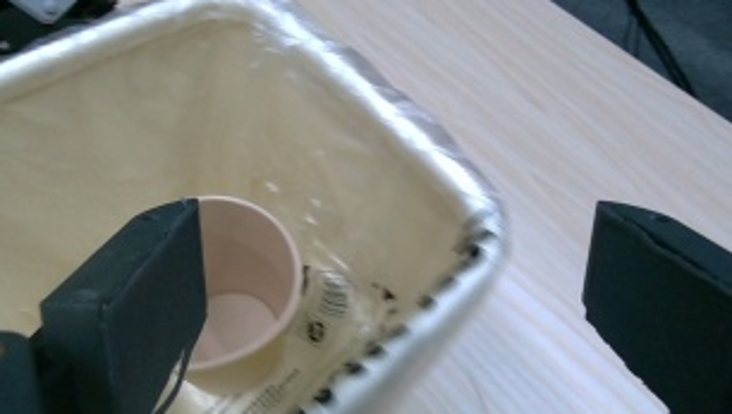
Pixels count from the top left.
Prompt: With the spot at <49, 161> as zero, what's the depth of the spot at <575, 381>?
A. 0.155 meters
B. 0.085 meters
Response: B

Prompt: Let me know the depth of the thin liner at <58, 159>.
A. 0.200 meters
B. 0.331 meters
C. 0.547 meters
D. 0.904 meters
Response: A

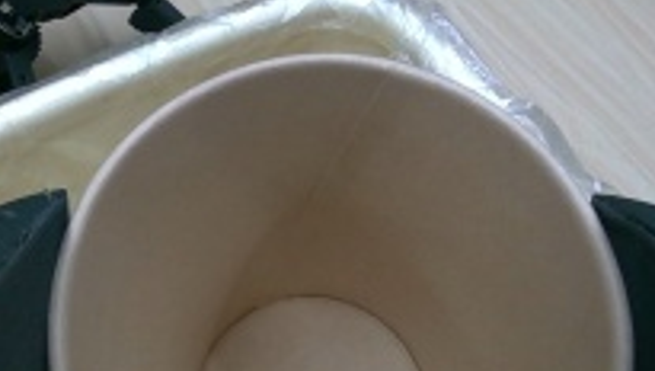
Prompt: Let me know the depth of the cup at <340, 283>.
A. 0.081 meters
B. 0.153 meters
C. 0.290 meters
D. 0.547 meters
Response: B

